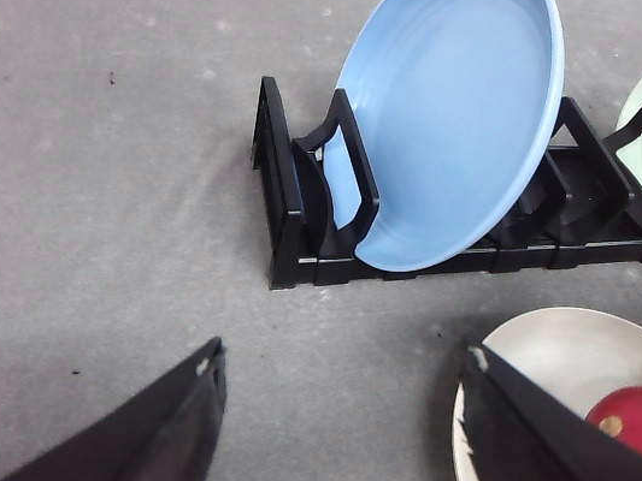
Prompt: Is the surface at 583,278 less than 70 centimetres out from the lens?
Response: Yes.

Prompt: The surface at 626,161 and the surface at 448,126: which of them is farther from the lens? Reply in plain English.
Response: Of the surface at 626,161 and the surface at 448,126, the one farther from the camera is the surface at 626,161.

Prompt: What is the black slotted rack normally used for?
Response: It is normally used to hold plates upright while they dry or are stored.

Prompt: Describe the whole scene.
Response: A light blue plate leans in a black rack on a grey surface, and part of a pale item shows at the right edge. Nearer the camera, a whitish dish holds a red object. Two dark, blurry gripper fingers reach in from the bottom of the view.

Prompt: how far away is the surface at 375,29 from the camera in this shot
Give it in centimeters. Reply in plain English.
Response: The surface at 375,29 lies at roughly 39.1 centimetres from the camera.

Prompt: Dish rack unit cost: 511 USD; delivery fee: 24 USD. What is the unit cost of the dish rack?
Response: 511 USD

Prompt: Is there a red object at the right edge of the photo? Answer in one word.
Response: Yes

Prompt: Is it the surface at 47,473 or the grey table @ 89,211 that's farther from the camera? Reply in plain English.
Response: Of the surface at 47,473 and the grey table @ 89,211, the more distant from the viewpoint is the grey table @ 89,211.

